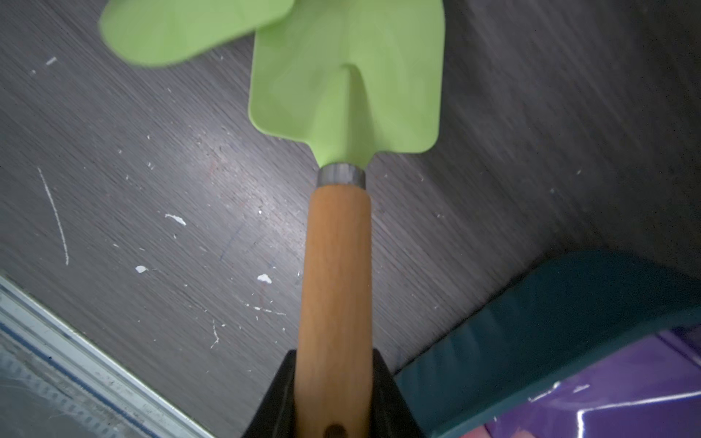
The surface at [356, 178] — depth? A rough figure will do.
Approximately 89 mm.
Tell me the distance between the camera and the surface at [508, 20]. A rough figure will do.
Approximately 115 mm.
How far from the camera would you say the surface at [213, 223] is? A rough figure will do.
Approximately 175 mm.
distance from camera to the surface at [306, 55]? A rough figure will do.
Approximately 94 mm.
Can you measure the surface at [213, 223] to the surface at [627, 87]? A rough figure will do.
Approximately 242 mm.
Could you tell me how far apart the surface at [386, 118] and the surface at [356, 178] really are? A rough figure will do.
Approximately 30 mm.
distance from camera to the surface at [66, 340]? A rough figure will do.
Approximately 247 mm.
